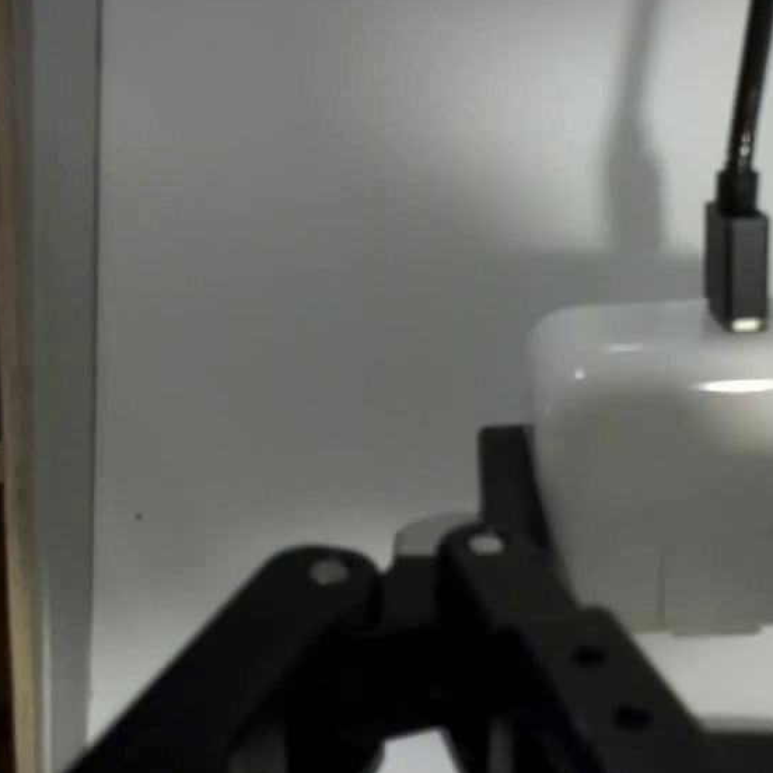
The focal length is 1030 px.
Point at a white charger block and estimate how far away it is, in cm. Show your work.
Pixel: (700, 433)
Opposite edges: (698, 298), (698, 636)
Size in the image = 636 - 298 = 338 px
Physical size: about 5.1 cm
Distance = focal length * physical size / size in the image = 1030 * 5.1 / 338 = 15.5 cm
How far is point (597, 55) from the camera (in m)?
0.176
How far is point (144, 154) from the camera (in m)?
0.212
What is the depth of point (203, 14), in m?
0.199
